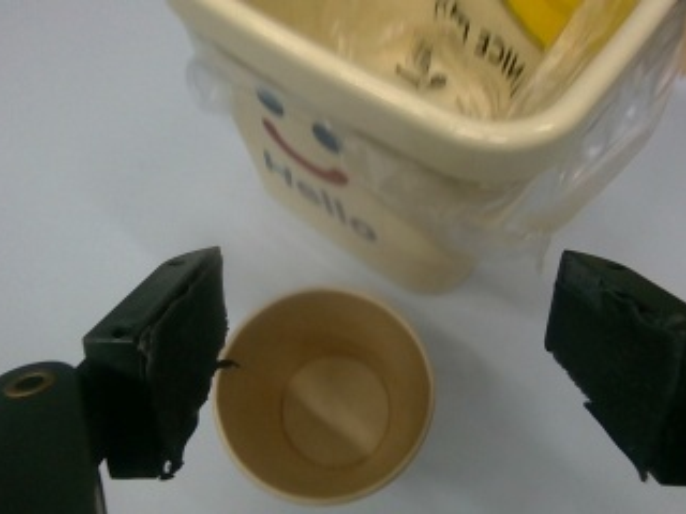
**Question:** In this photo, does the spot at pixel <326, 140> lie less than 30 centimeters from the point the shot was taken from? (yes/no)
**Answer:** yes

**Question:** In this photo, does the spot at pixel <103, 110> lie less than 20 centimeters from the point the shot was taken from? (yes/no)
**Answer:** no

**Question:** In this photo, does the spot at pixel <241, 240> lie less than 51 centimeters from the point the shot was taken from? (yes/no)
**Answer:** yes

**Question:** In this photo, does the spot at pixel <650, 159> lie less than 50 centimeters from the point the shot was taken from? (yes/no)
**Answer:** yes

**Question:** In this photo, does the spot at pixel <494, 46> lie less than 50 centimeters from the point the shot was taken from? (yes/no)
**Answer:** yes

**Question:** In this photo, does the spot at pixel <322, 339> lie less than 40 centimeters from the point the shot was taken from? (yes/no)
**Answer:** yes

